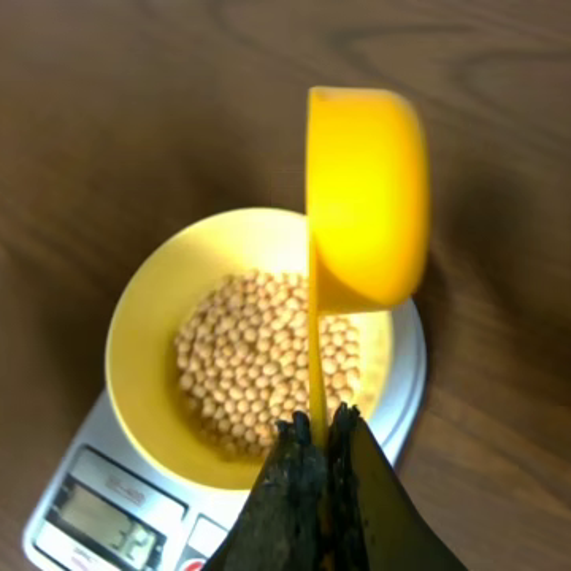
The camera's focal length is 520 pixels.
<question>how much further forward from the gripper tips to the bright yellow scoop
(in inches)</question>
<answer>1.6 in</answer>
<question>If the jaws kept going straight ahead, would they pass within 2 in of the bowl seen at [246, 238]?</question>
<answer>yes</answer>
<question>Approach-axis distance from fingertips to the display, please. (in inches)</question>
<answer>4.4 in</answer>
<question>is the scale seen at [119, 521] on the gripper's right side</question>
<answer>no</answer>
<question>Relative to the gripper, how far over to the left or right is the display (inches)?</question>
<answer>left 4.4 in</answer>
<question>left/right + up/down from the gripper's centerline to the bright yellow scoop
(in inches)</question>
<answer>right 0.5 in and up 1.9 in</answer>
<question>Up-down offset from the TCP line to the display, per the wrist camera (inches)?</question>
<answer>down 5.5 in</answer>
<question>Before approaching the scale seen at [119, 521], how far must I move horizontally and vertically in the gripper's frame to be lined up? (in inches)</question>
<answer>left 3.7 in and down 5.5 in</answer>
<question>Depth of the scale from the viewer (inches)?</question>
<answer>9.9 in</answer>
